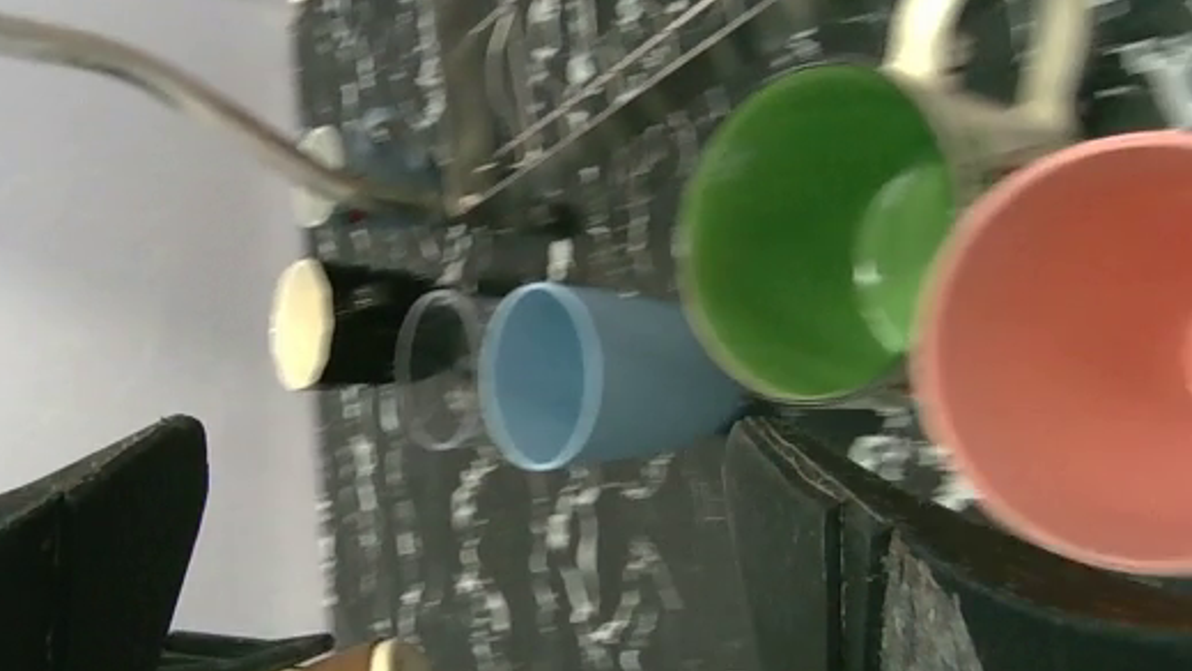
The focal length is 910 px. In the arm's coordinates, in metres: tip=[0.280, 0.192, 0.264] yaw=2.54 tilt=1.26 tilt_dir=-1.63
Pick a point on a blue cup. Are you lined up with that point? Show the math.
Blue cup: at (593, 375)
Where the gripper would land if lowered vertically: (1135, 417)
Offset right in the image ~ -0.146 m
Offset up in the image ~ 0.015 m
Image right, in the arm's axes = (cos(yaw), sin(yaw)) = (cos(2.54), sin(2.54)) = (-0.824, 0.566)
Image up, in the arm's axes = (-sin(yaw), cos(yaw)) = (-0.566, -0.824)
Move = offset right * image right + offset up * image up = -0.146 * (-0.824, 0.566) + 0.015 * (-0.566, -0.824) = (0.112, -0.095) m
Target = tip + move = (0.280, 0.192) + (0.112, -0.095) = (0.392, 0.097) m
Length of the move = sqrt(0.112**2 + (-0.095)**2) = 0.147 m
Lined up (within 0.02 m)? 0.147 >= 0.02, so no
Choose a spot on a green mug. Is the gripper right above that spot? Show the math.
Green mug: at (827, 191)
Where the gripper would land if lowered vertically: (1135, 417)
Offset right in the image ~ -0.073 m
Offset up in the image ~ 0.081 m
Image right, in the arm's axes = (cos(yaw), sin(yaw)) = (cos(2.54), sin(2.54)) = (-0.824, 0.566)
Image up, in the arm's axes = (-sin(yaw), cos(yaw)) = (-0.566, -0.824)
Move = offset right * image right + offset up * image up = -0.073 * (-0.824, 0.566) + 0.081 * (-0.566, -0.824) = (0.014, -0.108) m
Target = tip + move = (0.280, 0.192) + (0.014, -0.108) = (0.294, 0.084) m
Length of the move = sqrt(0.014**2 + (-0.108)**2) = 0.109 m
Lined up (within 0.02 m)? 0.109 >= 0.02, so no
